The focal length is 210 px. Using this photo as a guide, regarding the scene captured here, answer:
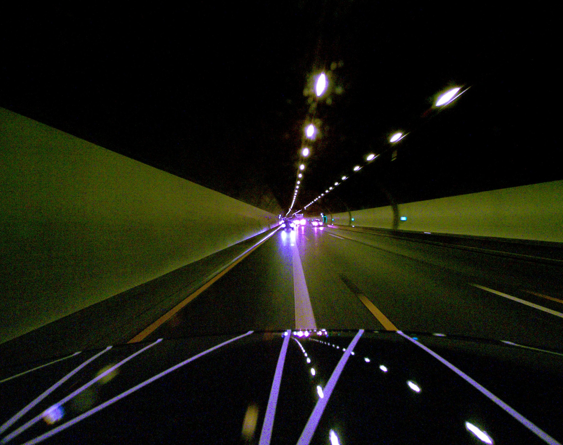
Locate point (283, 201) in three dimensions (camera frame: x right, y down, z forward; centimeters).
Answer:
(38, -478, 4982)

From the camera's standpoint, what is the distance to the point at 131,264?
5163mm

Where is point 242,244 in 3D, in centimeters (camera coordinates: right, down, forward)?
(-258, 148, 1436)

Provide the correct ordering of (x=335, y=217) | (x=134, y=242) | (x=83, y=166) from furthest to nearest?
(x=335, y=217) > (x=134, y=242) > (x=83, y=166)

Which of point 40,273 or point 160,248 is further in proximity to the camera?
point 160,248

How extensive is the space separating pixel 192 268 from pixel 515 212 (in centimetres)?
1721

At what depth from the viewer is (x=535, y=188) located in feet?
34.9

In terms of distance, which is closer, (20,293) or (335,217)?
(20,293)

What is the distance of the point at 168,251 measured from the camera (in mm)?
6728

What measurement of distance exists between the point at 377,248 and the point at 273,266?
694 cm

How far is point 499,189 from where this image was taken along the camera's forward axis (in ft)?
40.7

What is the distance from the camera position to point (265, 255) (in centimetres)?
1042

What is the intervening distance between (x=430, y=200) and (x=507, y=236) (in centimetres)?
722

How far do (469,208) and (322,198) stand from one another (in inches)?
1653

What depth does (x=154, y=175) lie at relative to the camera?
6021 mm

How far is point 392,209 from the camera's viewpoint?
26406 millimetres

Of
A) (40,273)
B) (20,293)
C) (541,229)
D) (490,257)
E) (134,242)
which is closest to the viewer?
(20,293)

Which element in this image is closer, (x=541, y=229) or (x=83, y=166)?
(x=83, y=166)

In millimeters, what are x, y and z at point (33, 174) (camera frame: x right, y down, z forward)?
(-3699, -711, 3356)

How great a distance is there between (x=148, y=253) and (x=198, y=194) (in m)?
3.66

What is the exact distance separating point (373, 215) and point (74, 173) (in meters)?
34.3

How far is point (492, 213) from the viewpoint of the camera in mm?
13300

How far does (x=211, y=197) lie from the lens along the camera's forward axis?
1034 centimetres
